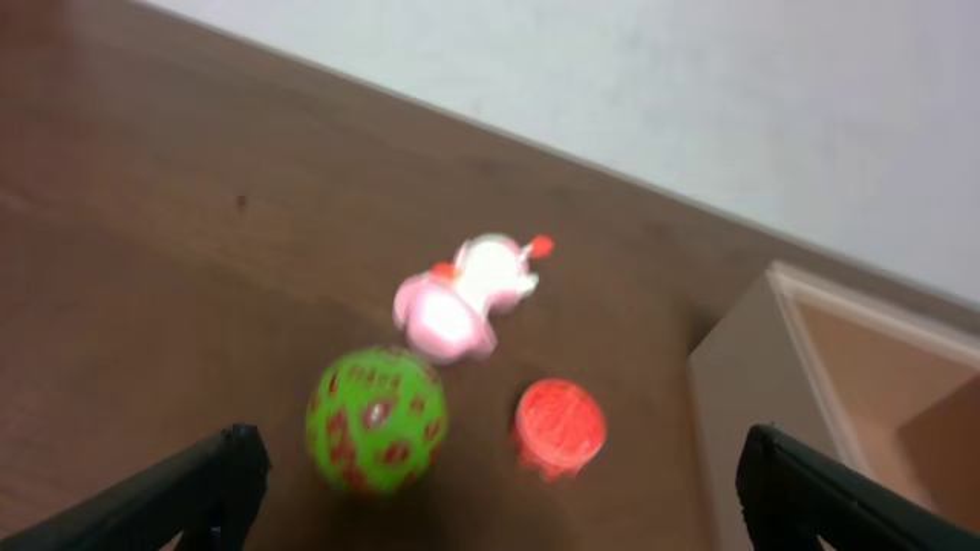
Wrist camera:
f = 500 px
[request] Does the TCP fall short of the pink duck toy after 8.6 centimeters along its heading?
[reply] Yep.
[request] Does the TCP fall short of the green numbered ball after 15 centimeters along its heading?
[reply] Nope.
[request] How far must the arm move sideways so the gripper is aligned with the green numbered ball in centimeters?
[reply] left 4.9
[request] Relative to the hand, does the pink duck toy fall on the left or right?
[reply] left
